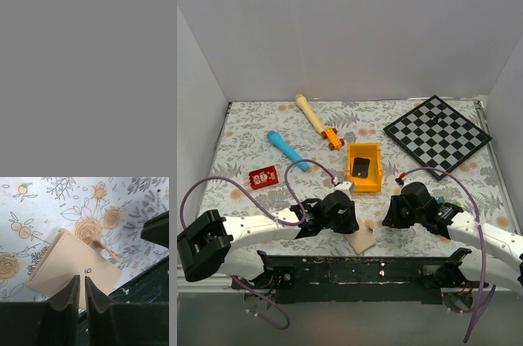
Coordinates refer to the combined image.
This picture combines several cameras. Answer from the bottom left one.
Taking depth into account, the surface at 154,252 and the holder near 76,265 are 0.169 m apart.
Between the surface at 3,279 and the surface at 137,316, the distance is 0.155 m.
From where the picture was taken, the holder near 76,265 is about 0.160 m away.
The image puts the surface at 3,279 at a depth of 0.149 m.
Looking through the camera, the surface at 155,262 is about 0.263 m away.
